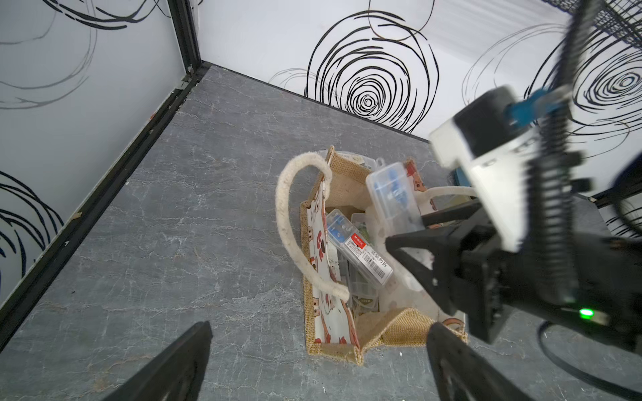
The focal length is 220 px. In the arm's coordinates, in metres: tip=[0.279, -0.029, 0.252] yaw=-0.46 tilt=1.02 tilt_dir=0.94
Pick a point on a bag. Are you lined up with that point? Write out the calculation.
Bag: at (342, 173)
Spot straight below the gripper: (271, 339)
Error right in the picture: about 0.065 m
Error up in the picture: about 0.180 m
Picture right, in the arm's axes = (cos(yaw), sin(yaw)) = (cos(-0.46), sin(-0.46)) = (0.896, -0.444)
Picture up, in the arm's axes = (-sin(yaw), cos(yaw)) = (0.444, 0.896)
Move = error right * picture right + error up * picture up = 0.065 * (0.896, -0.444) + 0.180 * (0.444, 0.896) = (0.138, 0.132) m
New position = tip + move = (0.279, -0.029) + (0.138, 0.132) = (0.417, 0.103) m
Distance to move = sqrt(0.138^2 + 0.132^2) = 0.191 m
Lined up (within 0.02 m)? 0.191 >= 0.02, so no
